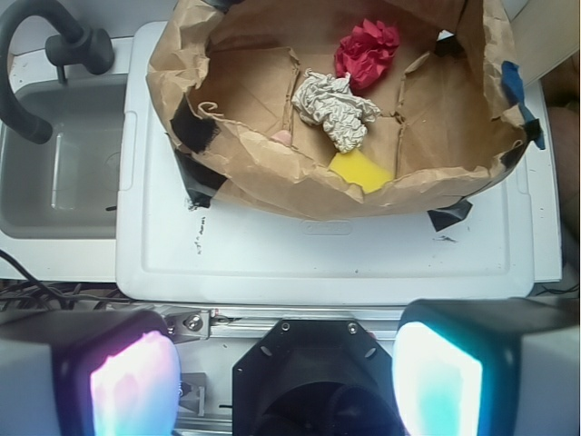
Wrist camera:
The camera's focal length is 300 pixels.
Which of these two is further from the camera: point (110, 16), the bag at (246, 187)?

Point (110, 16).

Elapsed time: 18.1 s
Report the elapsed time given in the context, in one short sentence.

The elapsed time is 18.1 s.

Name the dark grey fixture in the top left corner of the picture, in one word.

Faucet

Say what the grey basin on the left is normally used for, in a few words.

Washing things with water

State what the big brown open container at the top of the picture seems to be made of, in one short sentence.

It seems to be made of brown paper.

